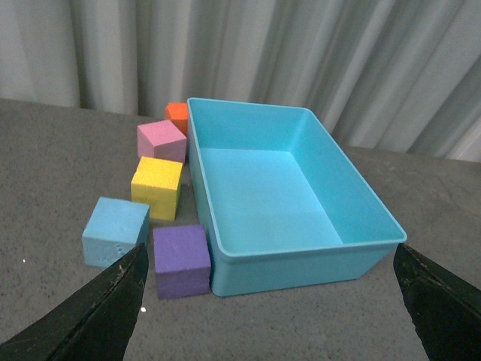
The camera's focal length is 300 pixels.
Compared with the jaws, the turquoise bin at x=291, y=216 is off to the right.
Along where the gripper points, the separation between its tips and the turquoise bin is 32.5 centimetres.
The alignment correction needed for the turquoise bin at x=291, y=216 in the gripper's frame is 7.4 centimetres right and 22.3 centimetres down.
